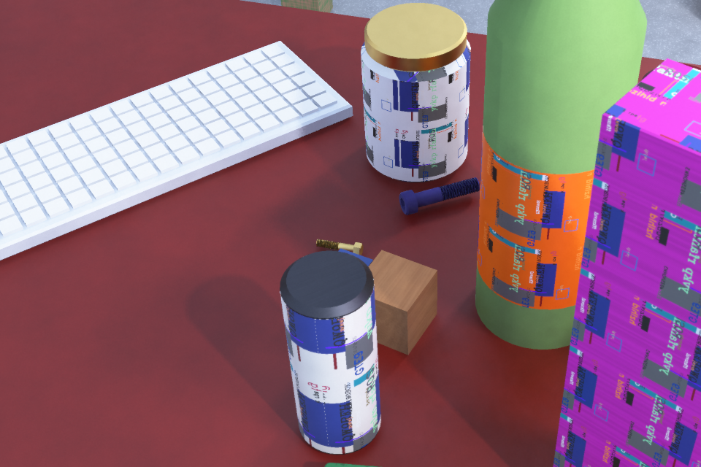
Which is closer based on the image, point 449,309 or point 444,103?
point 449,309

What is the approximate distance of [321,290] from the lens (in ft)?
1.885

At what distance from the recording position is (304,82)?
0.930 metres

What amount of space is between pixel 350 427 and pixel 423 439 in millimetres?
55

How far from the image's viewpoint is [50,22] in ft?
3.483

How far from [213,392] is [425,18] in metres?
0.326

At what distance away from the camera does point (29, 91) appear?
97.1 centimetres

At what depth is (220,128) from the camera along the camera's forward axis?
2.903 feet

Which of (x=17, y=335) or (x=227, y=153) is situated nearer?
(x=17, y=335)

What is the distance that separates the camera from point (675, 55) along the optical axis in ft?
7.825

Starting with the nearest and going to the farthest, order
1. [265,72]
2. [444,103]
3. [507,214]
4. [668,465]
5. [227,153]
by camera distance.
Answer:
[668,465] < [507,214] < [444,103] < [227,153] < [265,72]

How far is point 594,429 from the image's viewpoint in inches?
21.48

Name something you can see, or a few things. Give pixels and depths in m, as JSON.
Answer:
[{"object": "bolt", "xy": [343, 246], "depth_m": 0.785}]

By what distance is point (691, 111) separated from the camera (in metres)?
0.422

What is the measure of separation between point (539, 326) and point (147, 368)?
0.882 feet

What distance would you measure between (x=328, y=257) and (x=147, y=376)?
0.191m

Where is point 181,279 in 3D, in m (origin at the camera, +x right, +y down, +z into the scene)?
(-0.126, 0.034, 0.778)

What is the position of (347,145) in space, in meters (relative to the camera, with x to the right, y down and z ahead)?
(-0.003, -0.075, 0.887)
